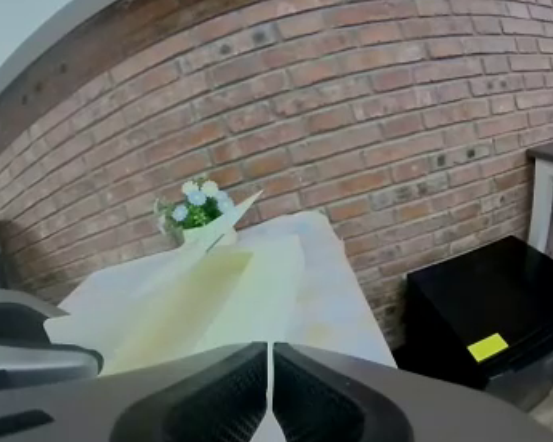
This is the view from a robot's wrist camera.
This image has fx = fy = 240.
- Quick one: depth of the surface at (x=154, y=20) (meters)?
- ~0.458 meters.
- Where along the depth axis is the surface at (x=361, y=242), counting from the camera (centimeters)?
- ~65.8 centimeters.
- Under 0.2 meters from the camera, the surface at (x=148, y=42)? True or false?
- False.
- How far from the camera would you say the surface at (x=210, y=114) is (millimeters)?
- ~547 millimeters.
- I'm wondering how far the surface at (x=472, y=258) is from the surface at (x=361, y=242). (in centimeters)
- ~37.2 centimeters.
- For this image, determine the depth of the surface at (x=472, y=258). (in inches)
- ~24.6 inches.
